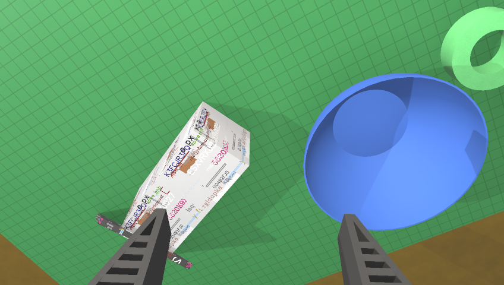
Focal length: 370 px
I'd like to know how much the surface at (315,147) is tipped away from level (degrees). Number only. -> 60
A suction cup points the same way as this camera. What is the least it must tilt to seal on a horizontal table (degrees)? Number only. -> 29
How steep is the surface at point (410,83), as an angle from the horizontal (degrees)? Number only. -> 59
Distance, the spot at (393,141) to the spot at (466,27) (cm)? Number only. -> 10.1
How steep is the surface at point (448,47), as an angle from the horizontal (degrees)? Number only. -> 90
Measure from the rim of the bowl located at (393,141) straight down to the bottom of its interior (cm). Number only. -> 5.9
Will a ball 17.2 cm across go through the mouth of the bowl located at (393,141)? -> Nope
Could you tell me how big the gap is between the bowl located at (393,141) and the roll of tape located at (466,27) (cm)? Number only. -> 2.3
